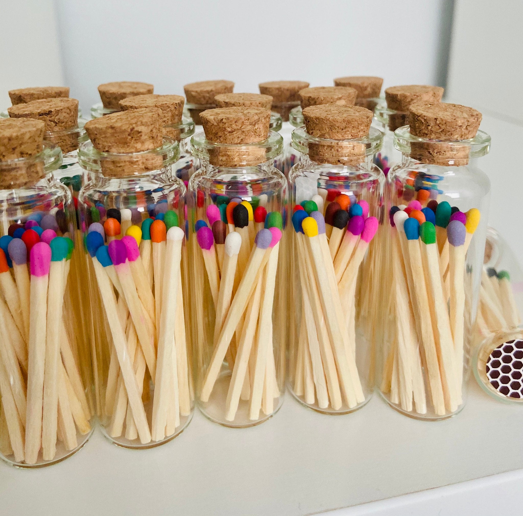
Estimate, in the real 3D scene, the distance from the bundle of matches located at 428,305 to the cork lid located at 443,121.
approximately 4.5 cm

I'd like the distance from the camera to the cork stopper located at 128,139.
approximately 16.1 cm

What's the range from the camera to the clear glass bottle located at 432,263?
approximately 17.6 cm

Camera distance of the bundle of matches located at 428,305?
approximately 18.2 cm

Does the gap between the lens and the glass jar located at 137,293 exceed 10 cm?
yes

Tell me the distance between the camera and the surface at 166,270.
approximately 16.9 cm

